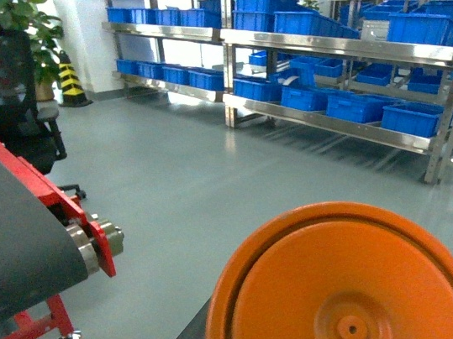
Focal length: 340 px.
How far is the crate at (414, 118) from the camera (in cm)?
221.6
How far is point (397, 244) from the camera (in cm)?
6.6
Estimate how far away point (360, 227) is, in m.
0.066
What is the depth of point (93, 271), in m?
0.519
